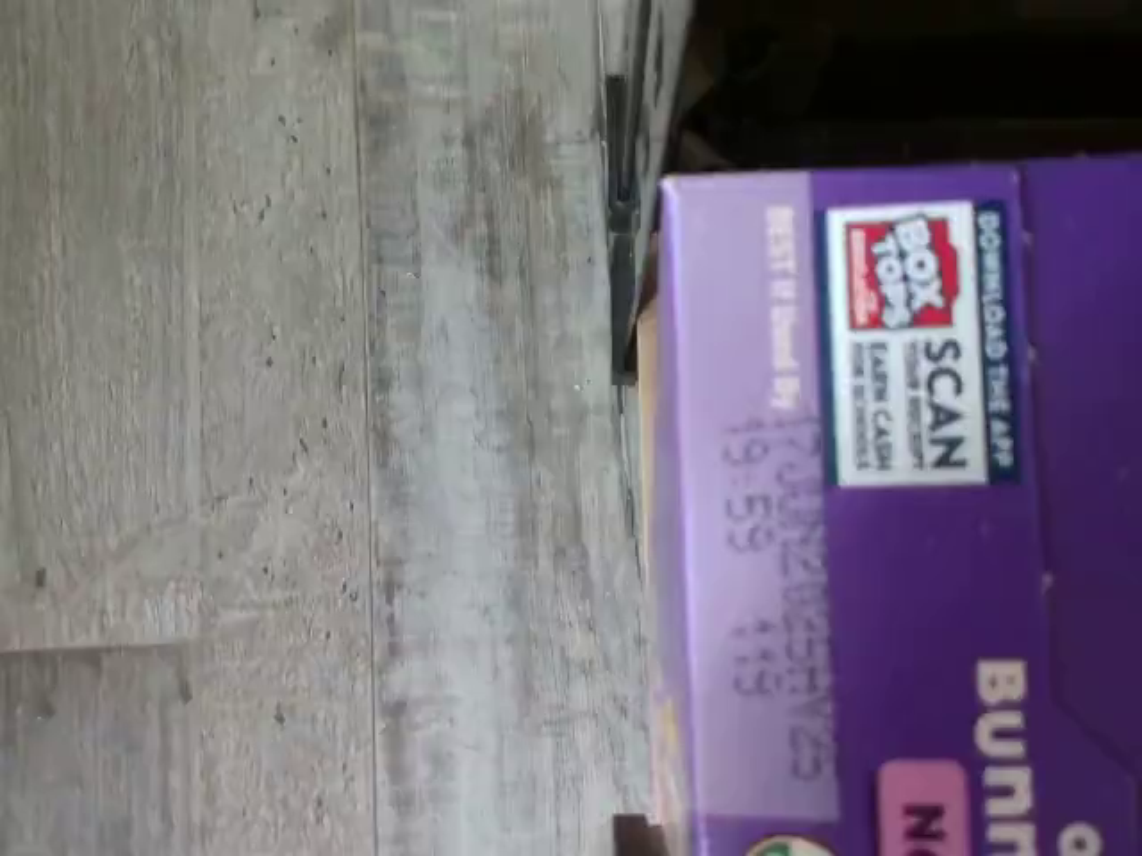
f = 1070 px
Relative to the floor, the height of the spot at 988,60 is 14.2 centimeters.
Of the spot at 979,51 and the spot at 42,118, the spot at 979,51 is higher.
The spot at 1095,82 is 13.6 centimeters above the floor.
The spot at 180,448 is 0.0 centimeters above the floor.
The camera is 36.7 centimeters above the floor.
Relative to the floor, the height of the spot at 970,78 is 13.8 centimeters.
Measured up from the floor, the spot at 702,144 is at 12.5 centimeters.
